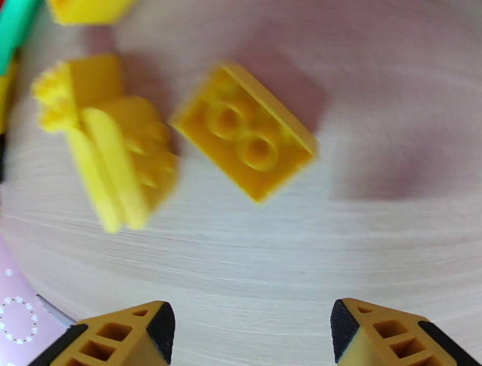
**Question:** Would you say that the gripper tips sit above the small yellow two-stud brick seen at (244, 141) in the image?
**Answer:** no

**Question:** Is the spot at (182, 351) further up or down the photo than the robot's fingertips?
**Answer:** down

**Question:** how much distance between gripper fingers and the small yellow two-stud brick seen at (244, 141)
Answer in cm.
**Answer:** 6.7 centimeters

